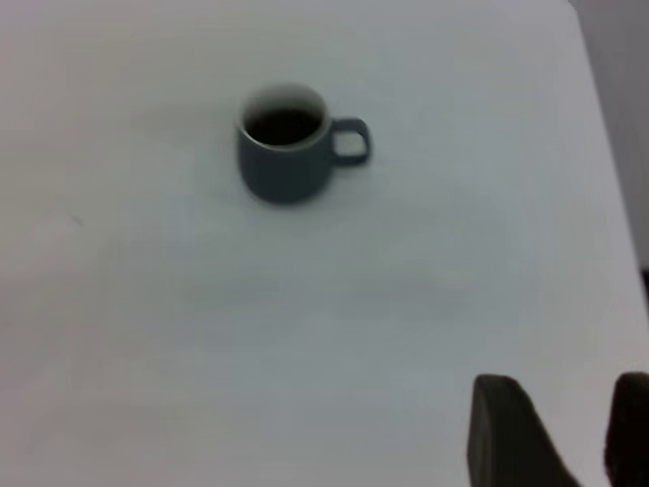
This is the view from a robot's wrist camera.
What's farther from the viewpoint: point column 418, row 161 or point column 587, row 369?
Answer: point column 418, row 161
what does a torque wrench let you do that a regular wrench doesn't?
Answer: it lets you tighten a bolt to a specific torque.
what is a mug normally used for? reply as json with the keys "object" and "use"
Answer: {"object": "mug", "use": "holding drinks such as coffee or tea"}
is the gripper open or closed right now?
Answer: it looks open, with a gap between the two dark fingers.
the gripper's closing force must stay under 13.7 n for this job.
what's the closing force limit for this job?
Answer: the closing force has to stay under 13.7 n.
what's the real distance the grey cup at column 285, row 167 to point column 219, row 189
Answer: roughly 9.0 cm
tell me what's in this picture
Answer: a dark grey mug with dark insides sits on a pale tabletop, with two black gripper fingers poking in at the bottom right.
